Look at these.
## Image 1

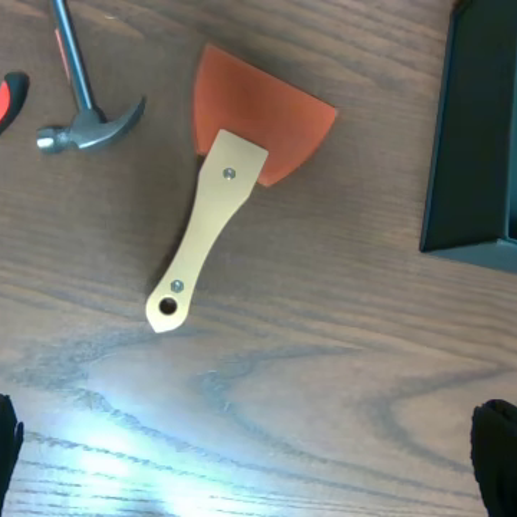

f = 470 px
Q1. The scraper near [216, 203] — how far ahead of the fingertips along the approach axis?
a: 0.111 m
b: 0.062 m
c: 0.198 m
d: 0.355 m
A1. c

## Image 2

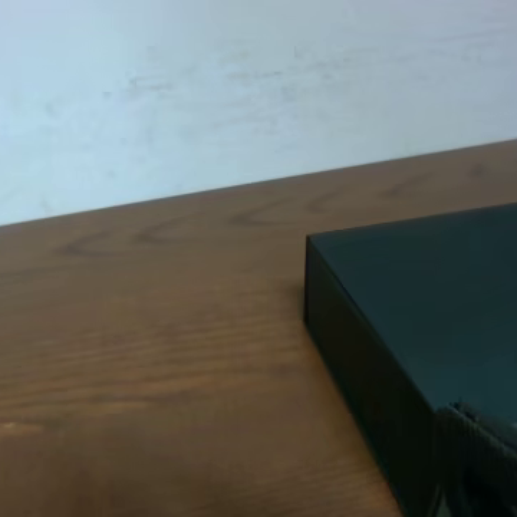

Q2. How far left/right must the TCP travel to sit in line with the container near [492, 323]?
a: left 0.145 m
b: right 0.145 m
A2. b

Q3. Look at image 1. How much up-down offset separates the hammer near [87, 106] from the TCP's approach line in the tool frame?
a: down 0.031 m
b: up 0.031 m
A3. b

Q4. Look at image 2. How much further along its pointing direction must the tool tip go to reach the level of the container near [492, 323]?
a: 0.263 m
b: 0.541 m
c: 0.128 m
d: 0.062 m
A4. c

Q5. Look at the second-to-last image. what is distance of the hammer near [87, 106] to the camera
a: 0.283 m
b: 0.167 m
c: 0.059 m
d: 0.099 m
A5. a

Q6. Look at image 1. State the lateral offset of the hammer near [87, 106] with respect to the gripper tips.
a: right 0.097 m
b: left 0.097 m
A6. b

